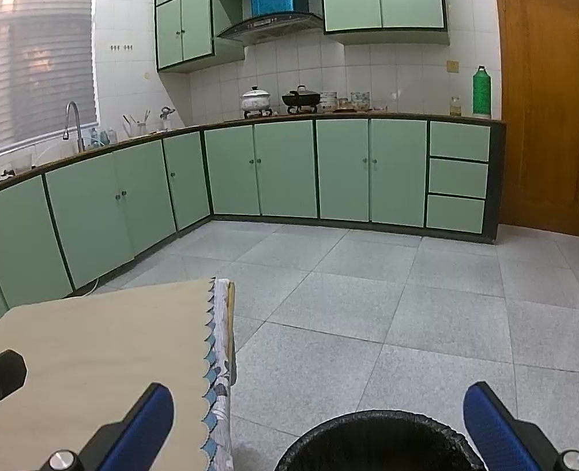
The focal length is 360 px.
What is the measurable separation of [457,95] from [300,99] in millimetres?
1110

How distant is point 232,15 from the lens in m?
2.551

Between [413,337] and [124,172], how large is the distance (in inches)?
72.90

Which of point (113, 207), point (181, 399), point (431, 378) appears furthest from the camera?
point (113, 207)

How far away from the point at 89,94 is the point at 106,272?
4.442 feet

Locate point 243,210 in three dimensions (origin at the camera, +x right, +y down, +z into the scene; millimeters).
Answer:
(-355, -196, 2702)

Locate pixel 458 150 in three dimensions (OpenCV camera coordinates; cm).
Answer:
(96.6, -52.8, 186.8)

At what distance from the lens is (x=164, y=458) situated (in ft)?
0.936

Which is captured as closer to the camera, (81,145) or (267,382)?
(267,382)

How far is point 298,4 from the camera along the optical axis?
227.9 centimetres

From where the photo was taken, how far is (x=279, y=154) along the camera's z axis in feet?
7.901

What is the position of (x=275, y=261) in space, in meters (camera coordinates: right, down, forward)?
(-0.079, 0.145, 1.970)

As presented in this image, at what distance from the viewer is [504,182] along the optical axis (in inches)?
87.60

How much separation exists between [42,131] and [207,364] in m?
2.317

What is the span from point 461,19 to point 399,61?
58.8 centimetres

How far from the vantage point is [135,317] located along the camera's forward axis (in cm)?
54.8

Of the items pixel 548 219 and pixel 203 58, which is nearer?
pixel 548 219

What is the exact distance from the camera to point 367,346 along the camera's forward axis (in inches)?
47.09

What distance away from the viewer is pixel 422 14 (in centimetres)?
175.5

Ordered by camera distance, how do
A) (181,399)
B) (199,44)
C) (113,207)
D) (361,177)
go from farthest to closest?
(199,44) → (361,177) → (113,207) → (181,399)

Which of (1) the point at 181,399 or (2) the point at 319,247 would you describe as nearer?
(1) the point at 181,399

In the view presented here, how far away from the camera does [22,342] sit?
19.64 inches

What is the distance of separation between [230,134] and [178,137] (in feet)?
1.247
